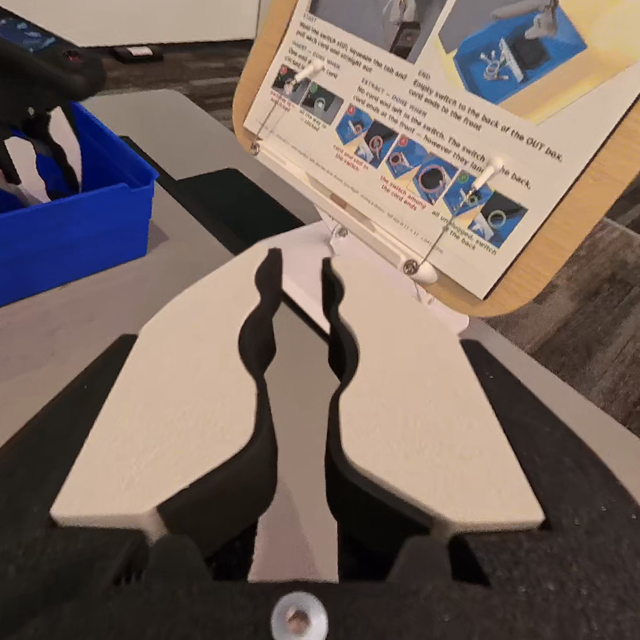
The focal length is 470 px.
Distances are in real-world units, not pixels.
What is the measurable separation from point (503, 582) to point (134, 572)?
4.5 cm

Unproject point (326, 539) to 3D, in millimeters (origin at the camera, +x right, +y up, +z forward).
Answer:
(3, -154, 343)

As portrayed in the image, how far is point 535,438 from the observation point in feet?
0.251

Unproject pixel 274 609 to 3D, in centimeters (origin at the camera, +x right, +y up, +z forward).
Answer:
(-0.5, -3.0, 5.1)

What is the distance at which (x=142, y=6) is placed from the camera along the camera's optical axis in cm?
270.2

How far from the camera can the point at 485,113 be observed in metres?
0.324

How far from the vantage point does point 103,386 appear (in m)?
0.081

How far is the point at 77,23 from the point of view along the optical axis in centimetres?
252.6

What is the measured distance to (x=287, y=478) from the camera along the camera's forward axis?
367mm

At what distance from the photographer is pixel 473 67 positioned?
0.324 metres

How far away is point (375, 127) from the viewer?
1.220ft

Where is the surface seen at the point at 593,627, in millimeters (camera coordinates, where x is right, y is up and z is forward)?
(30, -34, 55)

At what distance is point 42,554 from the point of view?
5.8 centimetres
